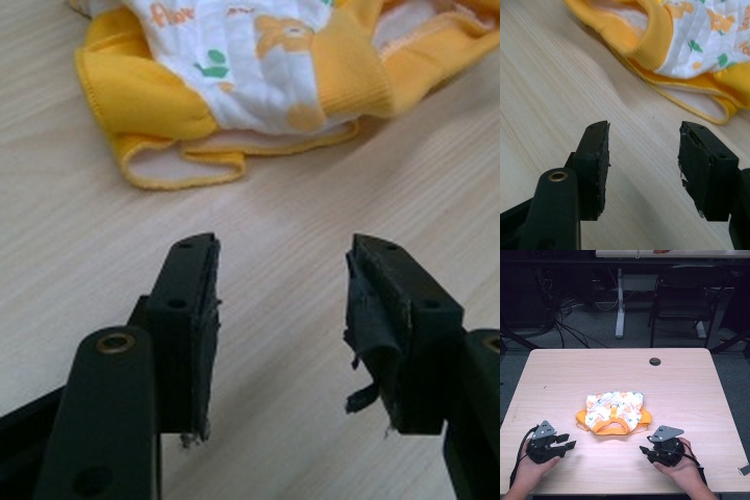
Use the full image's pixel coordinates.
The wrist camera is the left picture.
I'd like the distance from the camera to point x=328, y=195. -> In this image, the depth of point x=328, y=195 is roughly 17.7 cm.
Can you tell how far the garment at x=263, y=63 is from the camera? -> The distance from the camera to the garment at x=263, y=63 is 16.7 cm.
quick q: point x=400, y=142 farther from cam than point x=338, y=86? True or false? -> true
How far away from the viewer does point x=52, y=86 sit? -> The distance between the lens and point x=52, y=86 is 19.0 cm.
